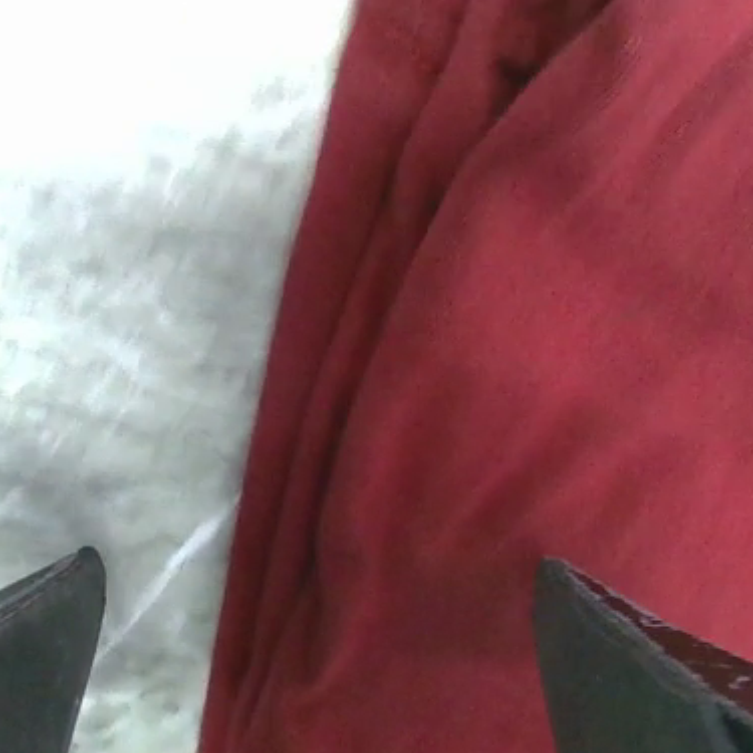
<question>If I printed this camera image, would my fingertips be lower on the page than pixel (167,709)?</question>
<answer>no</answer>
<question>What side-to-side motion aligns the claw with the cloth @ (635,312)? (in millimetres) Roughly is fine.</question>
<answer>right 61 millimeters</answer>
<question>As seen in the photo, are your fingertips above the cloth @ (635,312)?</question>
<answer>no</answer>
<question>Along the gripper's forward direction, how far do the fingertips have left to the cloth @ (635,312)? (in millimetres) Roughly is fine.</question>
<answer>approximately 38 millimeters</answer>
